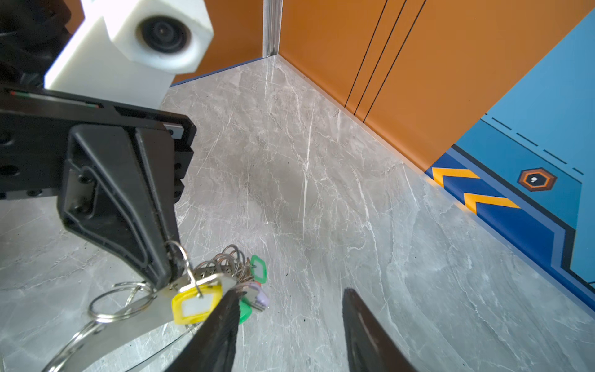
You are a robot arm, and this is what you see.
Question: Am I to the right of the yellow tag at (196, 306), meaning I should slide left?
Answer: yes

